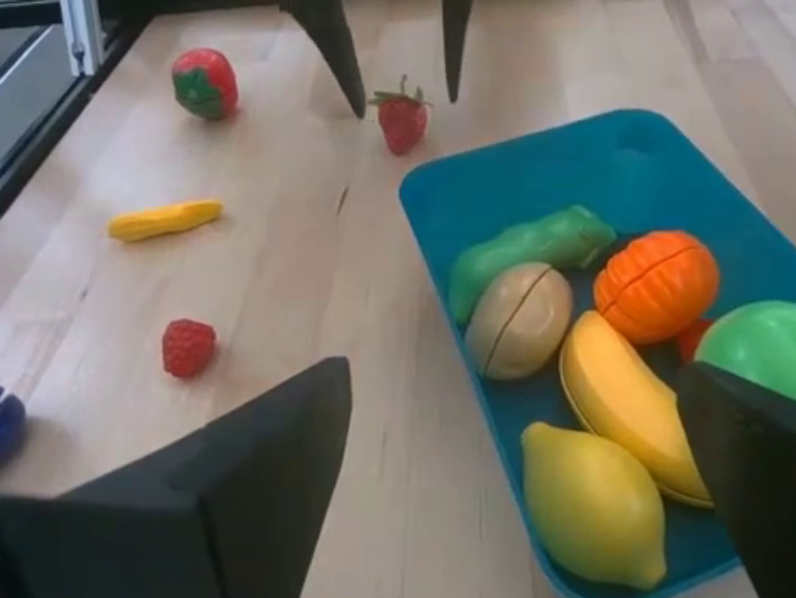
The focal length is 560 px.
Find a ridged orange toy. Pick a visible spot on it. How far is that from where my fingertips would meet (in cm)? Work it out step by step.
Where the fingertips would meet: at (520, 397), depth ≈ 10.9 cm
Ridged orange toy: at (656, 285), depth ≈ 22.3 cm
Ahead = object depth − fingertip depth = 22.3 − 10.9 = 11.4 cm
Right of the fingertips ≈ 6.6 cm
Down from the fingertips ≈ -2.6 cm
Total distance = √(ahead² + right² + down²) = √(11.4² + 6.6² + (-2.6)²) = 13.4 cm
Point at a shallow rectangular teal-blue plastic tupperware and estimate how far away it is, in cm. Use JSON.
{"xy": [617, 163], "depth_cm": 26.6}
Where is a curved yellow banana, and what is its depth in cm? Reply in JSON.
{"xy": [622, 398], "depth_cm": 20.8}
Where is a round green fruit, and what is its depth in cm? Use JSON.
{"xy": [771, 341], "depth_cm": 17.6}
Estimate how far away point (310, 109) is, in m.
0.415
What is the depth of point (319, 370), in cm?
9.5
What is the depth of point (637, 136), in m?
0.262
